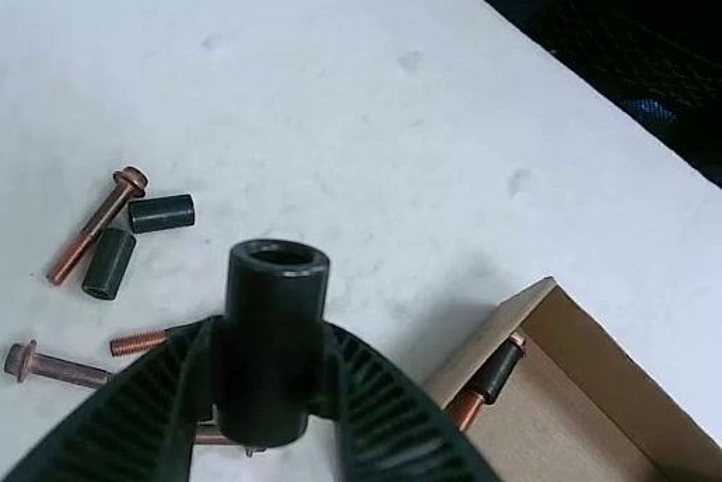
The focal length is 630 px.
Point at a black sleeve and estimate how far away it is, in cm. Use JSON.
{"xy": [277, 299], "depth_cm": 12.1}
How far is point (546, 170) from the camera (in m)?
0.430
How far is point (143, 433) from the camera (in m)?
0.097
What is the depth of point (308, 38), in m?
0.431
